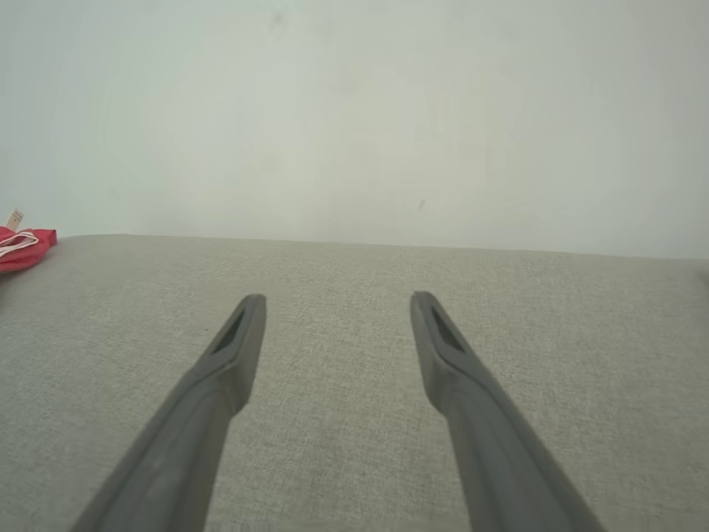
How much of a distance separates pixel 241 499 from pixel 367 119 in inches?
18.49

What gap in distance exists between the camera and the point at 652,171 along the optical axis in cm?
43.2

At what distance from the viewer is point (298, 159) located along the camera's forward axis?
1.813 feet

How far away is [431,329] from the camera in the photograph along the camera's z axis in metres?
0.093

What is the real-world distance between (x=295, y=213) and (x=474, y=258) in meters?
0.335

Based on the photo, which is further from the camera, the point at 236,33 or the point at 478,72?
the point at 236,33

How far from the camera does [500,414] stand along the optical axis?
2.67 inches

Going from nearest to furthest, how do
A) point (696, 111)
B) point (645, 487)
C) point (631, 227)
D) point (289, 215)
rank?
point (645, 487) < point (696, 111) < point (631, 227) < point (289, 215)

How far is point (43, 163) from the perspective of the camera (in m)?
0.703

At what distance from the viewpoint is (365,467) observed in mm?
157

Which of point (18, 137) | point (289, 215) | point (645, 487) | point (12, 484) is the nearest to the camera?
point (645, 487)

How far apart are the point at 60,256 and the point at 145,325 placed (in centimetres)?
29.0

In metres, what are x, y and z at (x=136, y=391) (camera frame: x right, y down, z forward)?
(-0.133, 0.076, 0.209)

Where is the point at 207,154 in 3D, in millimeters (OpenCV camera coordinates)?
(-239, -181, 592)

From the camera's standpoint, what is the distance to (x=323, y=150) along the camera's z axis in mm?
535

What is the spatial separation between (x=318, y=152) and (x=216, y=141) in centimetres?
17.4

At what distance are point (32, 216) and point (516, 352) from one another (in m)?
1.003

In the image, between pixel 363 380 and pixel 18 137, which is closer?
pixel 363 380

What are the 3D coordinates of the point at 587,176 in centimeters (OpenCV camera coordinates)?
(29.2, -11.2, 45.4)

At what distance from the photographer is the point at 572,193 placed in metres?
0.467

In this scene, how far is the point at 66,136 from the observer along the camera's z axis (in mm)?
659

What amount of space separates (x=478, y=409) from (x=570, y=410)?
14.1cm
